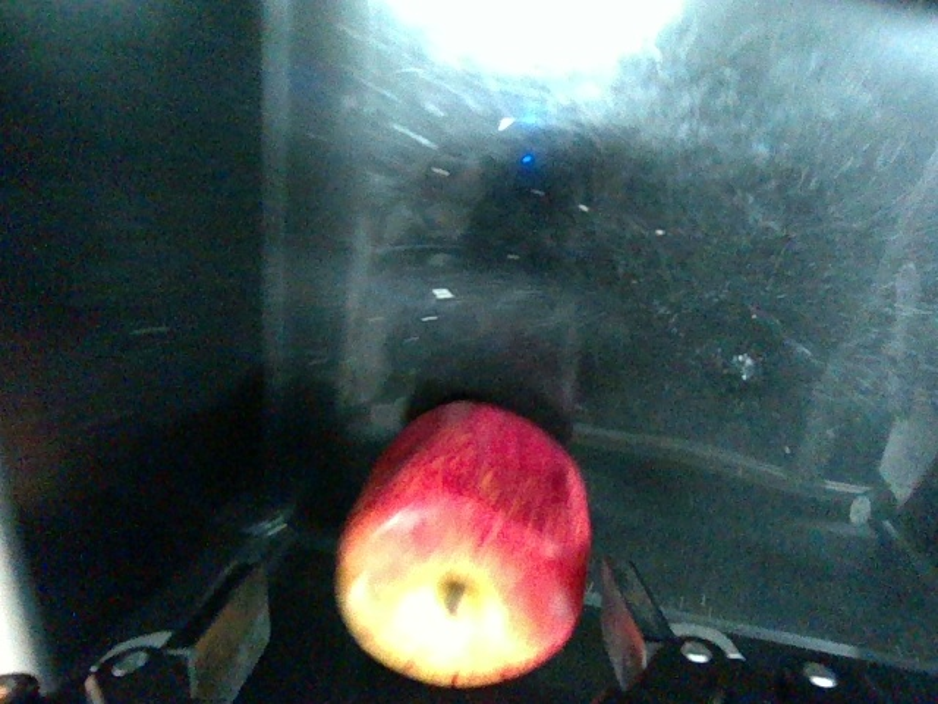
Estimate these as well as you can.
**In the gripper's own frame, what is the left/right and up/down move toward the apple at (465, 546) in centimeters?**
Needs 0.8 centimeters to the right and 1.9 centimeters up to point at the apple at (465, 546).

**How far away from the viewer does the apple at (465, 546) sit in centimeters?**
Roughly 13.7 centimeters.

